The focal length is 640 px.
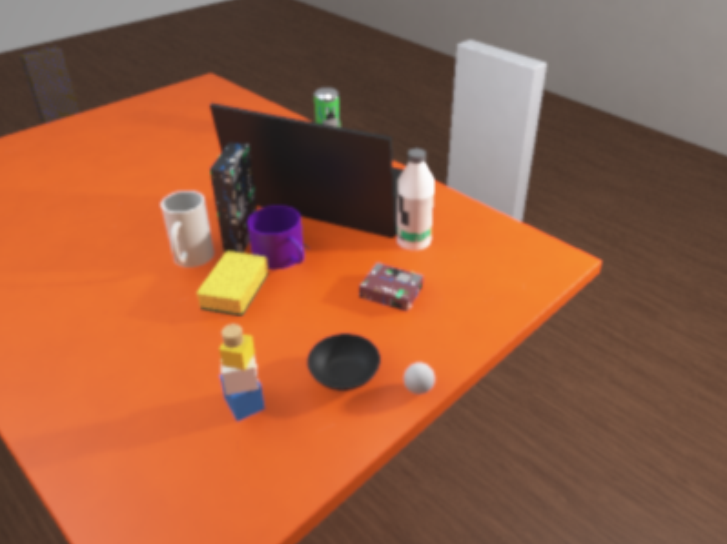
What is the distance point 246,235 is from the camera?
1.172 metres

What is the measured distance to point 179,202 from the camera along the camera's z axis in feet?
3.692

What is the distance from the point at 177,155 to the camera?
1.452 meters

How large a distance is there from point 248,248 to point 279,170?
0.155m

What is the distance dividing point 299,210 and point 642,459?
1.328 meters

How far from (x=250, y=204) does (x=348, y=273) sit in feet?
0.747

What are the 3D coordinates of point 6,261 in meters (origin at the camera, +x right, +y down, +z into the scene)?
(-0.630, -0.023, 1.158)

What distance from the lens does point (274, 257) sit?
1.110 meters

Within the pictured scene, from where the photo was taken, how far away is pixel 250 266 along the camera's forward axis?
107.5 cm

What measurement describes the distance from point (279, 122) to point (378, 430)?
553 mm

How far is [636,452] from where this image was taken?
1.912m

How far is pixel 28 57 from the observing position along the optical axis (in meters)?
2.500

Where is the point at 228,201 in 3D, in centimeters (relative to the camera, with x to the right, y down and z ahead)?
(-23.0, -12.3, 109.4)

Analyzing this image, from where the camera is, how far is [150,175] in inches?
54.47

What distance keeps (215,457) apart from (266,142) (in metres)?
0.563

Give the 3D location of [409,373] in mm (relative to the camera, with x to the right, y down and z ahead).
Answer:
(62, 138, 889)

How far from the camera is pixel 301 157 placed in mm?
1140

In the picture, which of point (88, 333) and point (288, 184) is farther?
point (288, 184)

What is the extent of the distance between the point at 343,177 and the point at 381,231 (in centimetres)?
13.0
